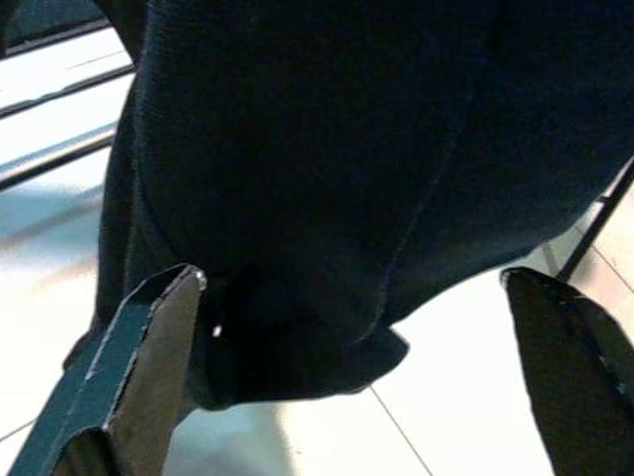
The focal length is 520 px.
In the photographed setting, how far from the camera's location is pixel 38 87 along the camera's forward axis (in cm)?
90.9

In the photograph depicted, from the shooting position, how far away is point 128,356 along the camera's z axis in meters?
0.074

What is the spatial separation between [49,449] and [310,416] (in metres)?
0.784

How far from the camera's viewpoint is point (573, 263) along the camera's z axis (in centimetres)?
88.6

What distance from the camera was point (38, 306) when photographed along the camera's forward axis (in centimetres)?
76.5

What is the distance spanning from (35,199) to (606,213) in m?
0.930

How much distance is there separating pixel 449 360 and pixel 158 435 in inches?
34.26

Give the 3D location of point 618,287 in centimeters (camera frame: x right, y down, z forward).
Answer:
(59.4, 9.8, 101.2)

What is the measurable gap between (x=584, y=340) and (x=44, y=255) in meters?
0.855

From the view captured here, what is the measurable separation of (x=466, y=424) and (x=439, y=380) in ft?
0.261

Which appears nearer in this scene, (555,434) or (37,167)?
(555,434)

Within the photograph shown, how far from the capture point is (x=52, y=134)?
34.50 inches

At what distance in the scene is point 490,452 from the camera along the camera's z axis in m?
0.846

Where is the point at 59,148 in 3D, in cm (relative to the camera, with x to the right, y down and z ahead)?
(-44.3, -15.4, 86.9)

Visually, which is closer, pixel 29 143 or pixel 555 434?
pixel 555 434

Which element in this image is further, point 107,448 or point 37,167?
point 37,167

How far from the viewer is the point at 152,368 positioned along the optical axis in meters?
0.079

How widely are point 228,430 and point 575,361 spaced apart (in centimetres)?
75.7

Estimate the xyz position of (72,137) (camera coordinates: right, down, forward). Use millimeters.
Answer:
(-428, -176, 883)

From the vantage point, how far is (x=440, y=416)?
85.2cm

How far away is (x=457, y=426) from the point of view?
852 millimetres
